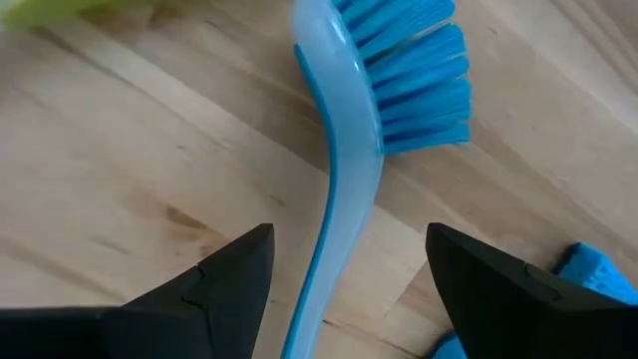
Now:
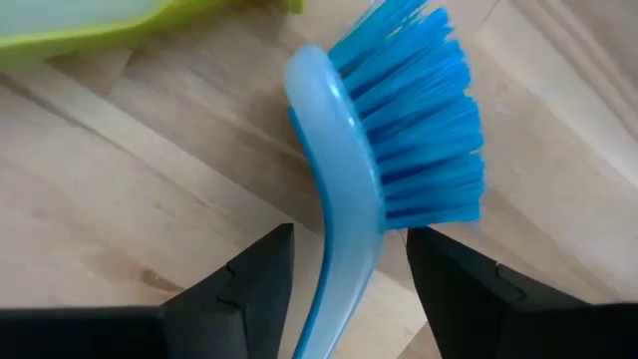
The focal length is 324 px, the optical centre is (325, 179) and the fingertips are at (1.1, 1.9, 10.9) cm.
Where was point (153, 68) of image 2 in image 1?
[175, 21]
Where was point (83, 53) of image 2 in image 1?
[110, 7]
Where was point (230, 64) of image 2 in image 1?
[243, 15]
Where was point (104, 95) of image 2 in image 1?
[129, 45]
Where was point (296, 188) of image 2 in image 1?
[303, 130]
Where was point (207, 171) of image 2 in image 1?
[223, 114]
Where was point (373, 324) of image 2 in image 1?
[377, 258]
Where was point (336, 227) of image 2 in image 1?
[339, 152]
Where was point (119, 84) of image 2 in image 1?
[143, 35]
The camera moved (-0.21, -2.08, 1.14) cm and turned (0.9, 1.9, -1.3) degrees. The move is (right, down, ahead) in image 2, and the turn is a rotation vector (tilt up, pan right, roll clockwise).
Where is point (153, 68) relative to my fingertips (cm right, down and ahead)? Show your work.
Same point in image 1: (175, 21)
Lens distortion: small
Without the rotation = (175, 21) rotated by (-0.9, -1.9, 1.3) degrees = (167, 21)
Parallax in y = 21 - 68 = -47 px
Pixels from centre = 21 - 179 = -158 px
Depth = (focal length · move down - pixels from centre · move ahead) / parallax = (324 · (-2.08) - (-158) · 1.14) / (-47) = (-673.92 - (-180.12)) / (-47) = -493.8 / (-47) = 10.5 cm
Right of the camera = (x - centre x) · depth / focal length = (153 - 325) · 10.5 / 324 = -5.6 cm
Down from the camera = (y - centre y) · depth / focal length = (68 - 179) · 10.5 / 324 = -3.6 cm
Offset = (right, down, depth) - fingertips = (-5.6, -3.6, 10.5) - (1.1, 1.9, 10.9) = (-6.7, -5.5, -0.4) cm
Between the fingers? no
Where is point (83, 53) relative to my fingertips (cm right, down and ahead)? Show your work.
Same point in image 1: (110, 7)
Lens distortion: small
Without the rotation = (110, 7) rotated by (-0.9, -1.9, 1.3) degrees = (100, 5)
Parallax in y = 5 - 53 = -48 px
Pixels from centre = 5 - 179 = -174 px
Depth = (focal length · move down - pixels from centre · move ahead) / parallax = (324 · (-2.08) - (-174) · 1.14) / (-48) = (-673.92 - (-198.36)) / (-48) = -475.56 / (-48) = 9.9 cm
Right of the camera = (x - centre x) · depth / focal length = (83 - 325) · 9.9 / 324 = -7.4 cm
Down from the camera = (y - centre y) · depth / focal length = (53 - 179) · 9.9 / 324 = -3.9 cm
Offset = (right, down, depth) - fingertips = (-7.4, -3.9, 9.9) - (1.1, 1.9, 10.9) = (-8.5, -5.8, -1.0) cm
Between the fingers? no
